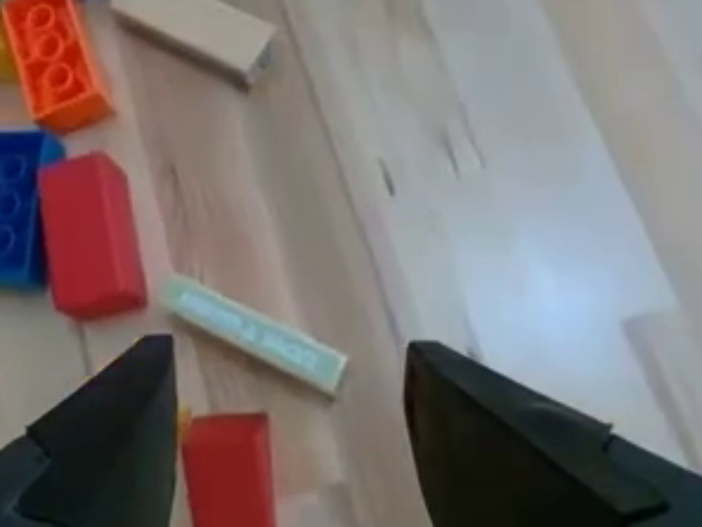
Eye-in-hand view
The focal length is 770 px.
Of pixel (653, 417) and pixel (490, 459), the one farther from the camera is pixel (653, 417).
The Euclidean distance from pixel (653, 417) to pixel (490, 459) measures 22 centimetres.
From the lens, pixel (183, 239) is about 31 centimetres away.
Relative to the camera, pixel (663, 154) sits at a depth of 31 centimetres.
